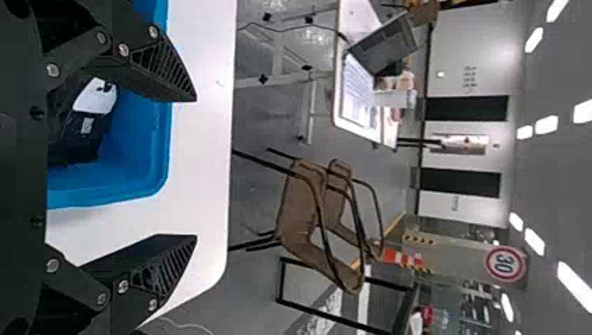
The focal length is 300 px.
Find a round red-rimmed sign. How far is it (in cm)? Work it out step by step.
Position in the image: (504, 263)
Edges: (504, 247), (504, 281)
Size in the image = 281 - 247 = 34 px
Physical size ≈ 46.2 cm
Depth = focal length * physical size / size in the image = 300 * 46.2 / 34 = 407.6 cm
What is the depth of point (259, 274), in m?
2.009
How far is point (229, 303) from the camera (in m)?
1.747
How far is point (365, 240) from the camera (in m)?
1.612
